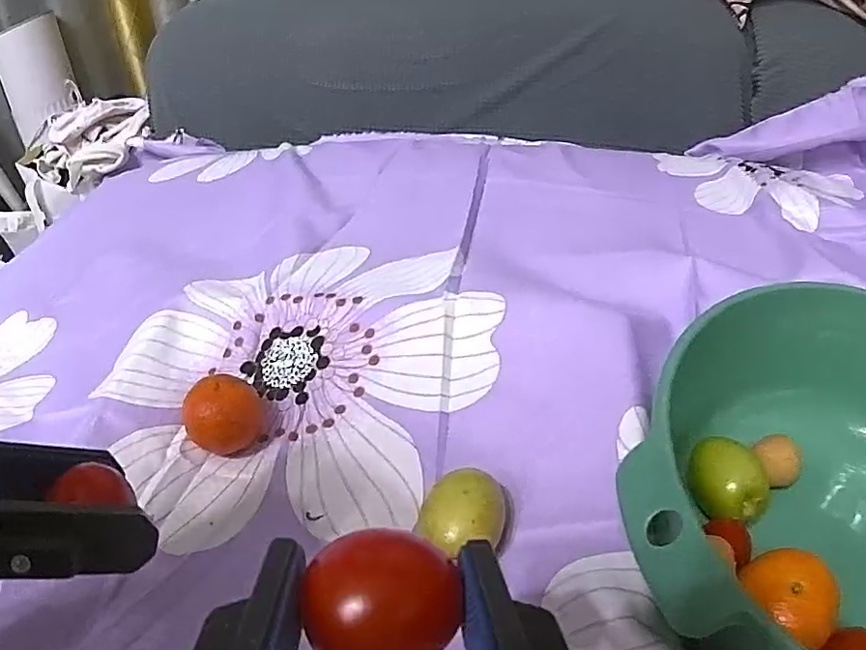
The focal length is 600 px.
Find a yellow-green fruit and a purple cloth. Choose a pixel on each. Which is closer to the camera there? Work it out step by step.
Yellow-green fruit: at (467, 507), depth ≈ 22.4 cm
Purple cloth: at (445, 301), depth ≈ 31.8 cm
Depths: 22.4 < 31.8
Closer: yellow-green fruit
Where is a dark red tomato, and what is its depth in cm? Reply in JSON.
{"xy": [381, 603], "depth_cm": 10.0}
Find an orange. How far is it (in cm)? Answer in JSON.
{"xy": [794, 585], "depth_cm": 16.2}
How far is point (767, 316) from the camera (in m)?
0.224
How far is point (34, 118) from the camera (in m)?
0.985
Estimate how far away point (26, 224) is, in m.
0.879
